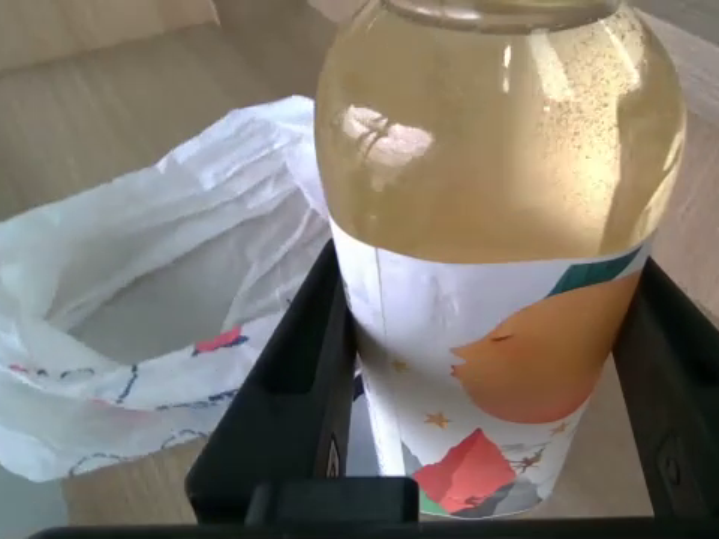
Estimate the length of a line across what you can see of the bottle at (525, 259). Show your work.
Physical size ≈ 5.5 cm
Opposite edges: (339, 259), (646, 259)
Size in the image = 646 − 339 = 307 px
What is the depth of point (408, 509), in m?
0.06
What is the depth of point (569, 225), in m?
0.07
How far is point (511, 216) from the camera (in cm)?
7.3
